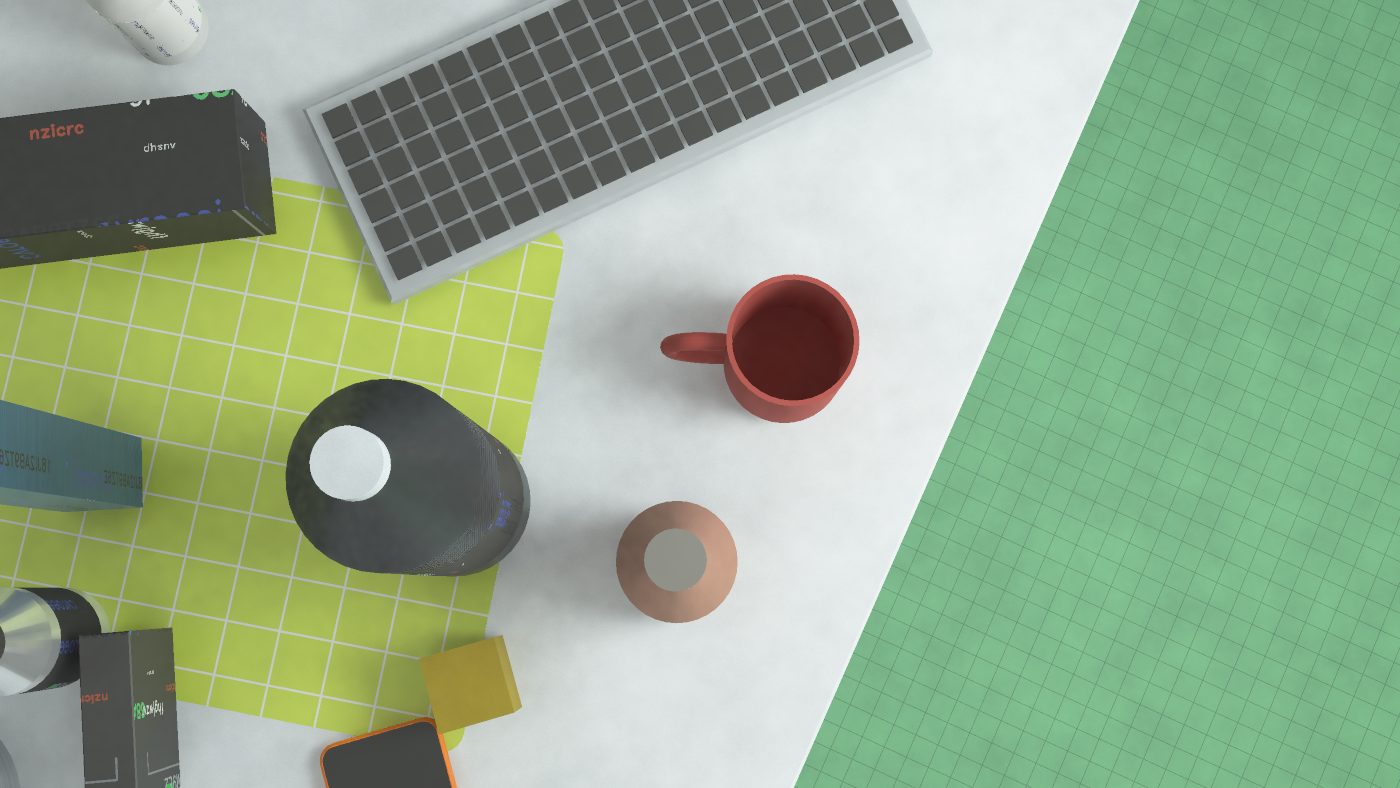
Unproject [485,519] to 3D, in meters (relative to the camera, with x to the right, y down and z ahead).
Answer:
(-0.103, 0.060, 0.802)

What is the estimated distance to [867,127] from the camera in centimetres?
101.0

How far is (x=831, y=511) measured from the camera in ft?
3.227

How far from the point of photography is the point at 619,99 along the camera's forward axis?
0.994 metres

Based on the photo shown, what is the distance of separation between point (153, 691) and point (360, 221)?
294 mm

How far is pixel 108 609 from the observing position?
0.975 metres

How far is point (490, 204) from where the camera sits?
990mm

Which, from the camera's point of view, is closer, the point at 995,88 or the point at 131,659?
the point at 131,659

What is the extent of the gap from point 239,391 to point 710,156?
314mm

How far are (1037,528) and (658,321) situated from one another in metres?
0.783

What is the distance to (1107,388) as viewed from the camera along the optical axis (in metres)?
1.684

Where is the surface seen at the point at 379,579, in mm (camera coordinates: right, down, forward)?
(-188, 109, 978)

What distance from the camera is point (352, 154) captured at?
990 mm

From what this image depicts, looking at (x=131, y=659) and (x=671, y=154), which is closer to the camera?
(x=131, y=659)

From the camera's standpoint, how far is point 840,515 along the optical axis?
0.983m

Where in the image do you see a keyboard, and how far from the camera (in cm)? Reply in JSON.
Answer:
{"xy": [581, 115], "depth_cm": 99.3}

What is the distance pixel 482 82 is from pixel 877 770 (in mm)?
903
